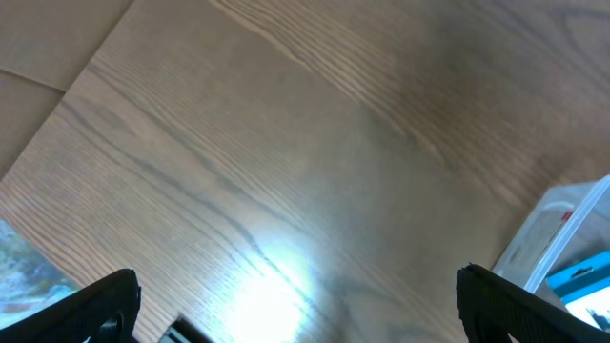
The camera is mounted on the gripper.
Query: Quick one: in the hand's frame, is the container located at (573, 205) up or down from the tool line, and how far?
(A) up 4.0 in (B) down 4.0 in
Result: B
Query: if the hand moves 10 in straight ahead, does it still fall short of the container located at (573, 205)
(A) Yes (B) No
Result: B
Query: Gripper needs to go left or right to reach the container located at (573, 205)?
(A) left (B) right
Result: B
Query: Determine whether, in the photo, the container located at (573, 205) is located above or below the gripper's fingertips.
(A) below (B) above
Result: B
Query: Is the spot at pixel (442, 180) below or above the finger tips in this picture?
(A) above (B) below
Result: A
